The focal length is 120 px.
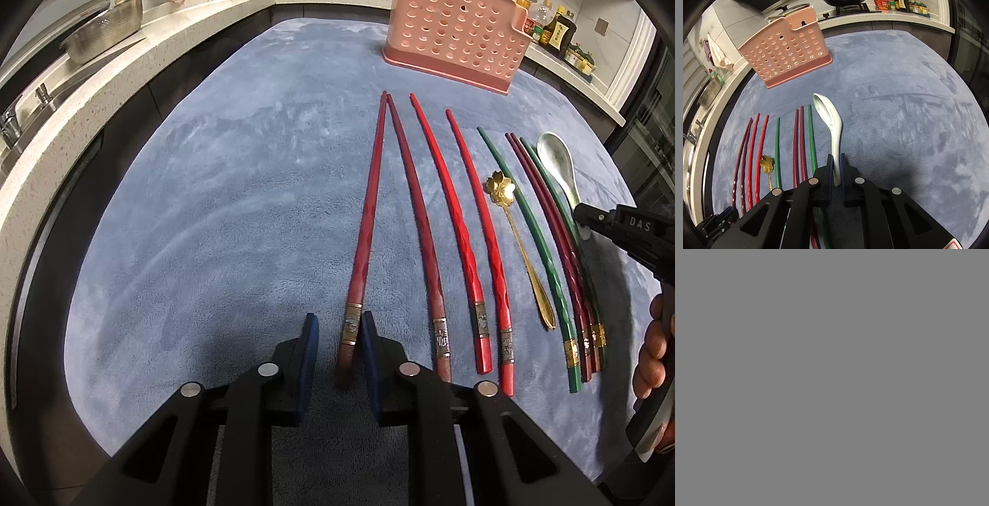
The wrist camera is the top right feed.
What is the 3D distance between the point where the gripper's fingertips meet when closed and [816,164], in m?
0.026

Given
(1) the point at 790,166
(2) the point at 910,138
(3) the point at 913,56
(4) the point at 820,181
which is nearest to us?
(4) the point at 820,181

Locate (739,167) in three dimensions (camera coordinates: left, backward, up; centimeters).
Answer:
(19.7, -16.9, -7.9)

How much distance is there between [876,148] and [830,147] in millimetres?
53

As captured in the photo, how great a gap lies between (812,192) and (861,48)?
1.023 ft

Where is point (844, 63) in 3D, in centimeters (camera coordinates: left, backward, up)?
(-1.6, -22.3, 13.6)

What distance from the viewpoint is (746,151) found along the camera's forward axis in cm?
18.1

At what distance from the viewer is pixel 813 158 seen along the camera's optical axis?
0.137m

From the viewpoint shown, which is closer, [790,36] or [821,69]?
[790,36]

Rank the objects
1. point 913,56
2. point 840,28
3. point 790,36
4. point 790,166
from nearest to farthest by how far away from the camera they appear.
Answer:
1. point 790,166
2. point 790,36
3. point 913,56
4. point 840,28

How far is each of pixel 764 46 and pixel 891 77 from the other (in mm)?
254

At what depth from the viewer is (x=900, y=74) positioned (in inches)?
6.68

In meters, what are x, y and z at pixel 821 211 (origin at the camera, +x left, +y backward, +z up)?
(0.017, -0.106, -0.089)

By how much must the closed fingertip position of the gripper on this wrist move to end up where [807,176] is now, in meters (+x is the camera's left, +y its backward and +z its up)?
(0.036, -0.002, -0.020)

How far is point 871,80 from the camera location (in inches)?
7.04

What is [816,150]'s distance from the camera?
0.475 ft

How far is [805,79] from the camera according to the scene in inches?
9.15

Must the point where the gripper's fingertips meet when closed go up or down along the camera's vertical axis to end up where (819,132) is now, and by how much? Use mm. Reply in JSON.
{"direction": "up", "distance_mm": 31}

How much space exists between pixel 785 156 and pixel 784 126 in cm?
5.3

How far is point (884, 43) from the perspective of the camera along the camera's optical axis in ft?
0.792

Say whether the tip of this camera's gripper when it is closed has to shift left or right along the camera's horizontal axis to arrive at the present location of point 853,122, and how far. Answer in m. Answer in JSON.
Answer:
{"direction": "right", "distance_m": 0.020}

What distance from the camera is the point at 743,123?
23.4cm

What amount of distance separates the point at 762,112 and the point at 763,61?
117 mm

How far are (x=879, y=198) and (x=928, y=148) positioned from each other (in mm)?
93

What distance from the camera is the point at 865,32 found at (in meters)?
0.315

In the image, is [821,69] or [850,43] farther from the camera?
[850,43]

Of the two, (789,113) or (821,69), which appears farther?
(821,69)
